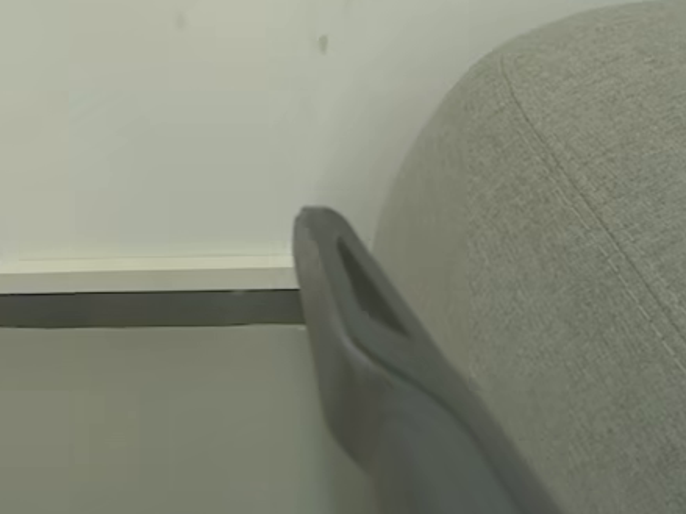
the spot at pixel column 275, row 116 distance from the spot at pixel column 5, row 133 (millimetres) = 188
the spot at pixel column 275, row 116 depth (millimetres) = 506
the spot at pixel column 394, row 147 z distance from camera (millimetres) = 534
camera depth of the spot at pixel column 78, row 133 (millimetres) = 493
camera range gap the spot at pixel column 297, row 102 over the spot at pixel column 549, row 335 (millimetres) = 248
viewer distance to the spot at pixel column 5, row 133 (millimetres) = 484
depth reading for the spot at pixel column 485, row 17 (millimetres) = 485
